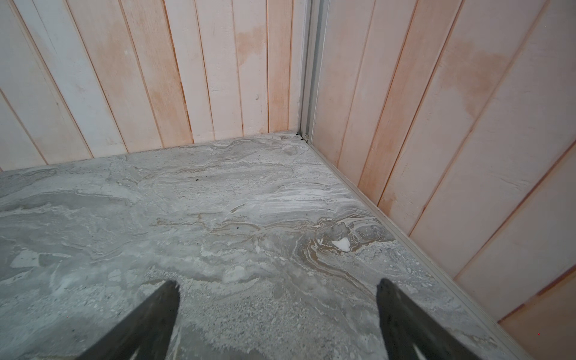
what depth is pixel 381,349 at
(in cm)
16.6 cm
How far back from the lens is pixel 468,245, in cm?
24.2 cm
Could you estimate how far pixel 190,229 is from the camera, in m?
0.260 m
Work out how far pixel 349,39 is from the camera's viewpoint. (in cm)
36.5 cm
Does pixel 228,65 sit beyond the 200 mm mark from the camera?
yes
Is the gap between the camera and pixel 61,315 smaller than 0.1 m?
no
